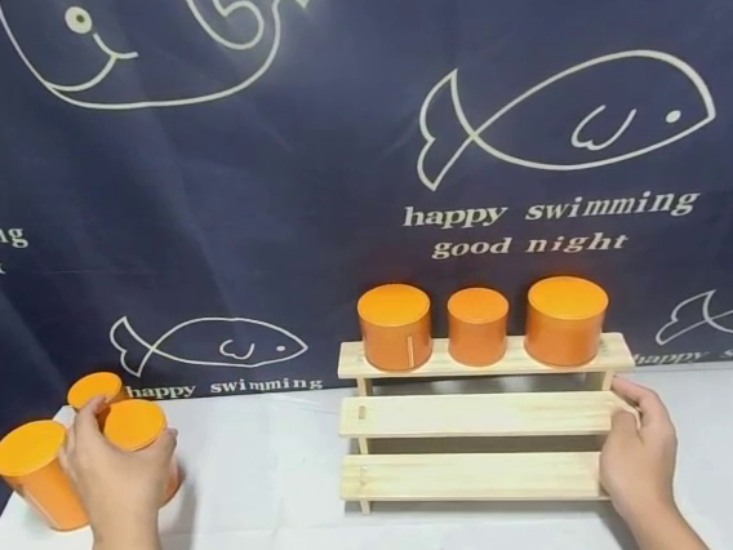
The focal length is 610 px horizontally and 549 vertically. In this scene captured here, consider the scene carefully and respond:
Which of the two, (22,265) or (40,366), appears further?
(40,366)

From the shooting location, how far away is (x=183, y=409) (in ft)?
2.485

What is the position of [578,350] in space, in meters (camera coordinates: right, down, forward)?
(0.211, 0.084, 0.609)

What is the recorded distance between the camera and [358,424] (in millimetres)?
630

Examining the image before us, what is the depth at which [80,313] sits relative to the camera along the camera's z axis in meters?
0.682

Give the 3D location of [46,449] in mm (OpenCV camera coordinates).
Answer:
(-315, 192, 580)

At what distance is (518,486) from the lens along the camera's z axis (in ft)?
1.968

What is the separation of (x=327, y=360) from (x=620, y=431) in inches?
12.70

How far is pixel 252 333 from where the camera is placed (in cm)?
68.5

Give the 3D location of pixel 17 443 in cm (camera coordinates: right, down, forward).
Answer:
(-34.4, 18.5, 57.9)

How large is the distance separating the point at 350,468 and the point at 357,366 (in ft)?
0.384

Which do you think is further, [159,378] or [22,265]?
[159,378]

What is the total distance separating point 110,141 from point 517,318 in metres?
0.441

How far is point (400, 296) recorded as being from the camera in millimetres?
613

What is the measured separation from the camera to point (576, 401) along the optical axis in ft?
2.050

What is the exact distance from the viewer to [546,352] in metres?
0.613

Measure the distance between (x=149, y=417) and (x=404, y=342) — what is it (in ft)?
0.879

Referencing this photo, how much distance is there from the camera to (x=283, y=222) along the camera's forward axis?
570 millimetres

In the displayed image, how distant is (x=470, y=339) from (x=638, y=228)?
19.3 centimetres

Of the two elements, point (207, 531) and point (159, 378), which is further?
point (159, 378)

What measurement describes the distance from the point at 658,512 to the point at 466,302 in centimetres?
25.7
